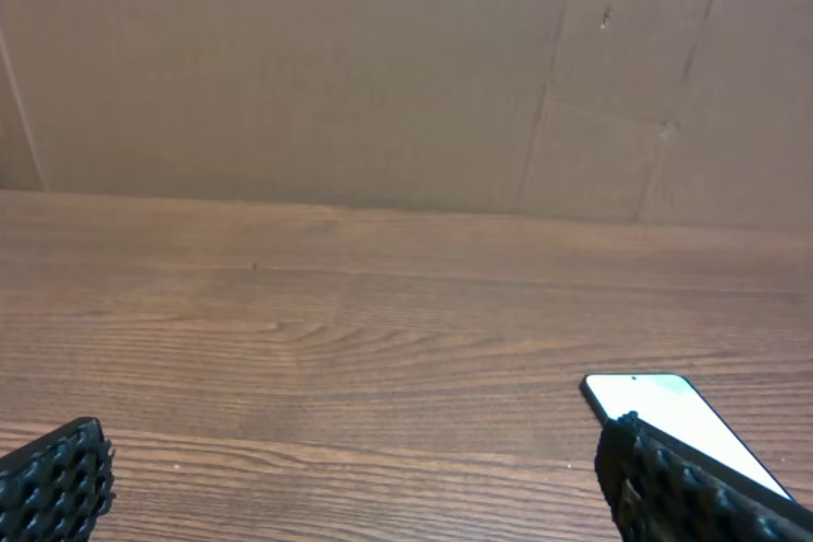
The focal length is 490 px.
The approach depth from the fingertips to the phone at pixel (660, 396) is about 0.19 metres.
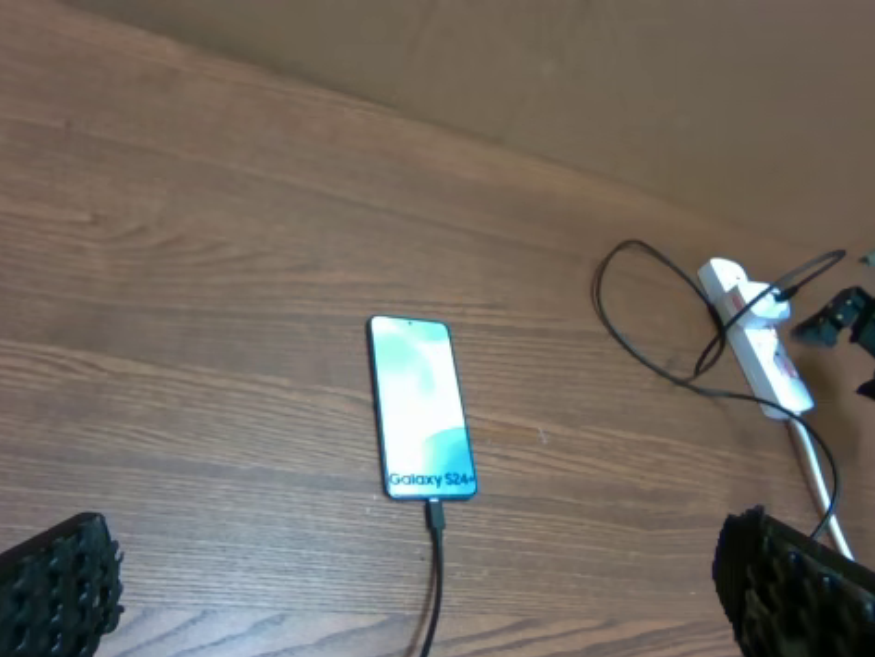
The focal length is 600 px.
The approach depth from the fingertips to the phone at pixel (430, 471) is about 0.29 metres.
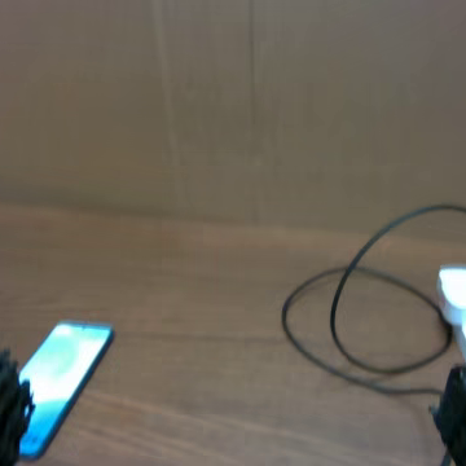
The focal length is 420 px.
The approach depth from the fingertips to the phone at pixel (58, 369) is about 0.27 metres.
